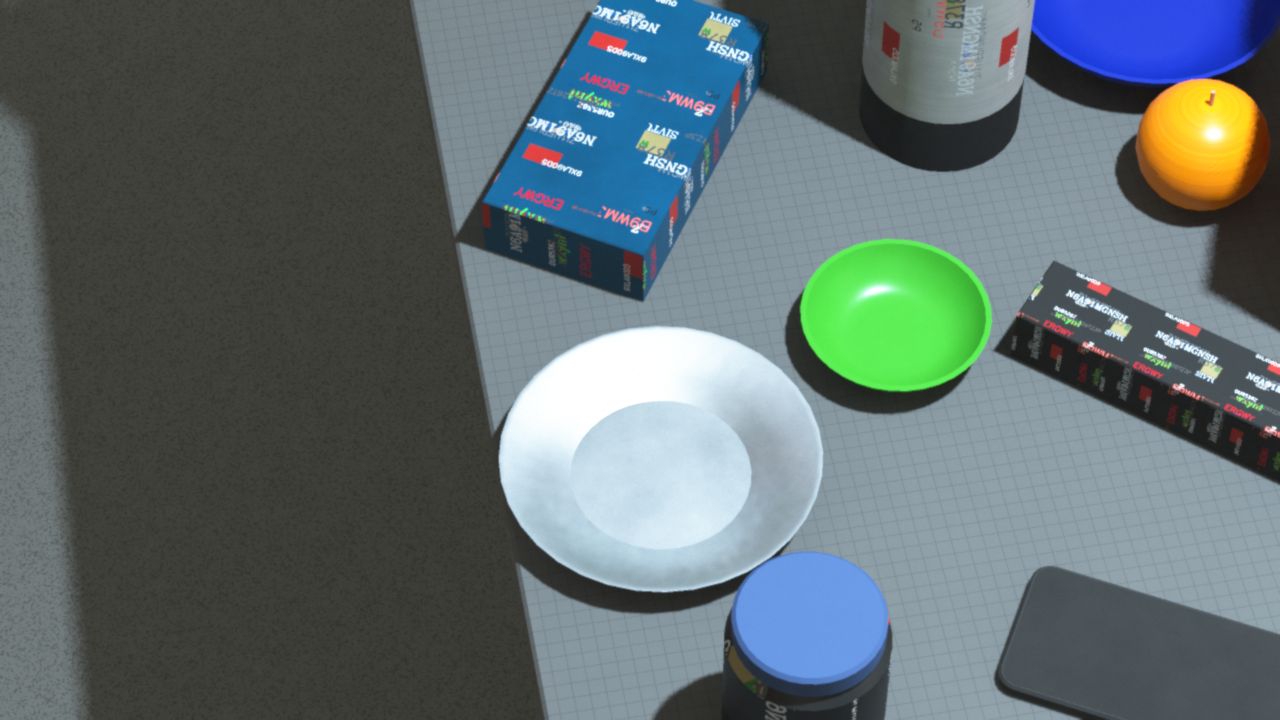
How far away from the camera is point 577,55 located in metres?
1.82

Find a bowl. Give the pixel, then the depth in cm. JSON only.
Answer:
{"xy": [896, 315], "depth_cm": 176.0}

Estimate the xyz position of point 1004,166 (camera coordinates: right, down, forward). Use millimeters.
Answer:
(198, -105, 1825)

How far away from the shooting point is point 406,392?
8.587 feet

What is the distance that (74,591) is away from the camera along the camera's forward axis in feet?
8.23

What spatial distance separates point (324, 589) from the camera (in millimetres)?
2509

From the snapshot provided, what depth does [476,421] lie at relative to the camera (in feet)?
8.53

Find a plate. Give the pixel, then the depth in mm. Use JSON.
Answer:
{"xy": [660, 459], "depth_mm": 1705}

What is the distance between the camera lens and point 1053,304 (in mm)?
1723

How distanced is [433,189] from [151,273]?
0.24m

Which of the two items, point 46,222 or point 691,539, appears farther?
point 46,222

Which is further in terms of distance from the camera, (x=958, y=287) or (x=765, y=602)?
(x=958, y=287)

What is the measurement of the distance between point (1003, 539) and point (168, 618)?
3.207 feet

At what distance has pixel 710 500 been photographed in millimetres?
1690

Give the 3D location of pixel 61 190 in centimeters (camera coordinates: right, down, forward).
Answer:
(-47.2, -13.8, 274.0)

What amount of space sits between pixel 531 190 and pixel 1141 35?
1.204 feet

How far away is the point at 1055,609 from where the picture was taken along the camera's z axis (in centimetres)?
164.6

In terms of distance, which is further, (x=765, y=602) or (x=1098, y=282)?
(x=1098, y=282)

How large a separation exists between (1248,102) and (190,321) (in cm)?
112.0
